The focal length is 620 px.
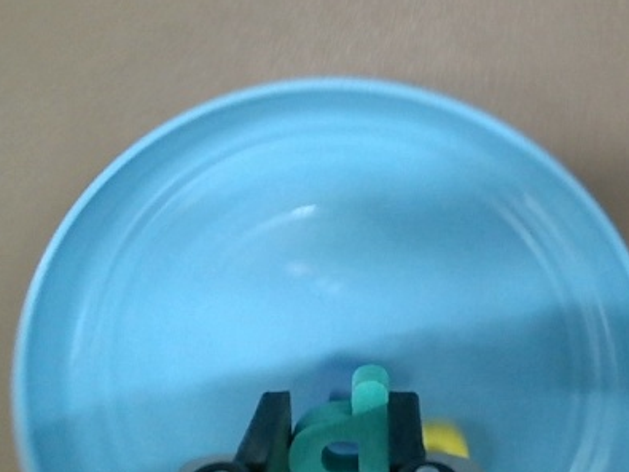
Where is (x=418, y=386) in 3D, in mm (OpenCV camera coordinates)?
(34, 49, 204)

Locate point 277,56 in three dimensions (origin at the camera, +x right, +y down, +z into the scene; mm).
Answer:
(-12, -58, 199)

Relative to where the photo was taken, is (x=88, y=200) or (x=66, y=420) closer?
(x=88, y=200)

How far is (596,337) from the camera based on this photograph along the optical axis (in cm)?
18.4

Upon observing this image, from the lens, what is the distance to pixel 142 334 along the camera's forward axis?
0.210 meters

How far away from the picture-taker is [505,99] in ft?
0.624

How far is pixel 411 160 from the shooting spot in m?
0.185

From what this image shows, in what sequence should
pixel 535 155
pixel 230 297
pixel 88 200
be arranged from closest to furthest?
pixel 535 155 → pixel 88 200 → pixel 230 297

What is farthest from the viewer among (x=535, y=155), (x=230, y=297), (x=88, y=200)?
(x=230, y=297)

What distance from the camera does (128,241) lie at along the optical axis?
0.658 ft

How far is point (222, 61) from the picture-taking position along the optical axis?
7.93 inches

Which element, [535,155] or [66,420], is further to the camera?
[66,420]

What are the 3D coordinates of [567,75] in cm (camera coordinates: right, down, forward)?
(8.0, -5.1, 18.6)

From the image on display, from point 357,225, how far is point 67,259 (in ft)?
0.291

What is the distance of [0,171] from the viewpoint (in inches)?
8.62

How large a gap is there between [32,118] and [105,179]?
0.051 m

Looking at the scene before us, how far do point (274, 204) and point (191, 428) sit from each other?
0.265 ft

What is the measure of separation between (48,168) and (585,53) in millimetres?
181

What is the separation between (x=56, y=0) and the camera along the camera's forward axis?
0.676 ft

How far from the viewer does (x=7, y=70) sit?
21.3 centimetres

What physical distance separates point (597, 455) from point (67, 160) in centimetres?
19.8

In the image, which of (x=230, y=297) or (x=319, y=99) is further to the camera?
(x=230, y=297)
